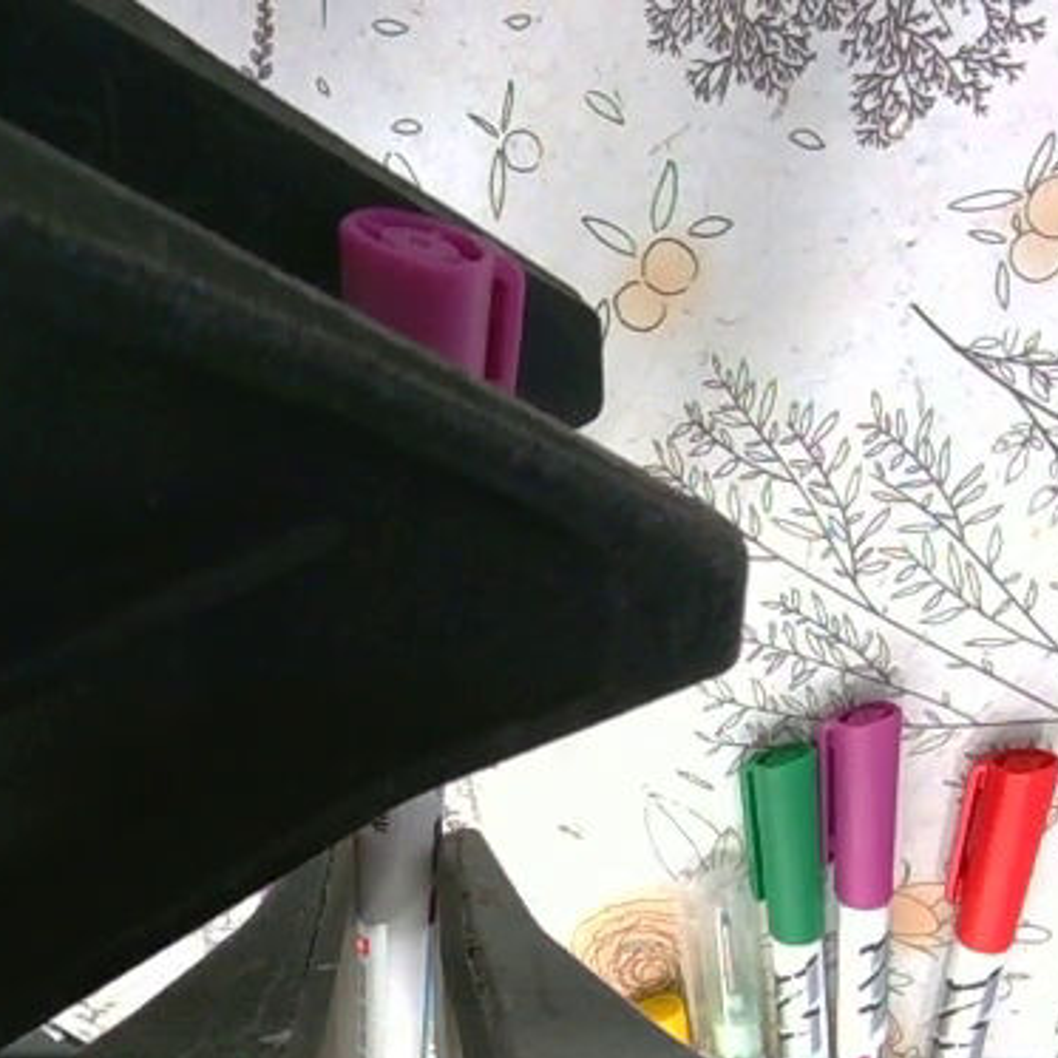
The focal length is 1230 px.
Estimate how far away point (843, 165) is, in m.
0.20
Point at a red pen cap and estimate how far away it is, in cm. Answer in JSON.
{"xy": [1008, 787], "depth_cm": 22.2}
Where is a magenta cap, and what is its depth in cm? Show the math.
Location: (432, 276)
Endpoints: (338, 235), (521, 327)
Span in pixels = sqrt((521 - 338)^2 + (327 - 235)^2) = 205 px
Physical span ≈ 1.6 cm
Depth = focal length * physical span / span in pixels = 1230 * 1.6 / 205 = 9.6 cm
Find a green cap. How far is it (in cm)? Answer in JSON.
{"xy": [781, 772], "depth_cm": 23.0}
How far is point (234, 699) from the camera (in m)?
0.08
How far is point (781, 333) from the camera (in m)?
0.21
